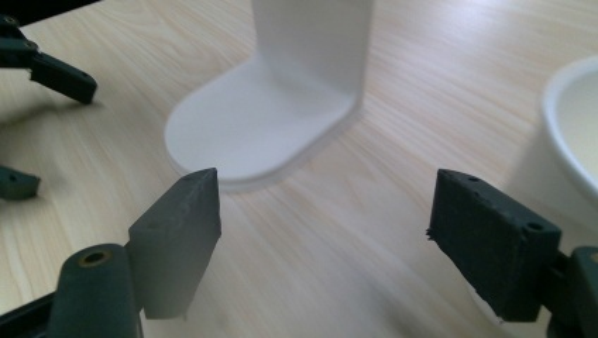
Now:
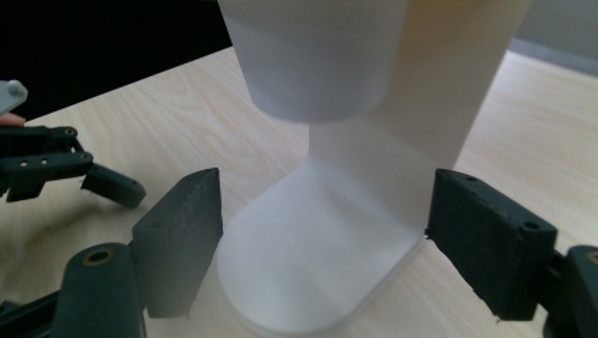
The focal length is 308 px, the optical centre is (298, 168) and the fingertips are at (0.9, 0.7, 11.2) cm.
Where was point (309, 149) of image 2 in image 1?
[256, 41]
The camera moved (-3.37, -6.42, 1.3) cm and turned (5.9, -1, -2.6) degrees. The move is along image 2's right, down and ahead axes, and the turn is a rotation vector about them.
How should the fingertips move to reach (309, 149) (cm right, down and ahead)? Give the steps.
In image 1: (256, 41)
Lens distortion: small
Corrected for the turn = (256, 41) rotated by (-5.9, 1, 2.6) degrees = (268, 75)
Disparity in y = 75 - 149 = -74 px
Pixels from centre = 75 - 168 = -93 px
Depth = (focal length × move down - pixels from centre × move ahead) / disparity = (308 × (-6.42) - (-93) × 1.3) / (-74) = (-1977.36 - (-120.9)) / (-74) = -1856.46 / (-74) = 25.1 cm
Right of the camera = (x - centre x) × depth / focal length = (309 - 298) × 25.1 / 308 = 0.9 cm
Down from the camera = (y - centre y) × depth / focal length = (149 - 168) × 25.1 / 308 = -1.5 cm
From the fingertips = (right, down, depth) - fingertips = (0.9, -1.5, 25.1) - (0.9, 0.7, 11.2) = (0.0, -2.2, 13.9) cm
Between the fingers? no
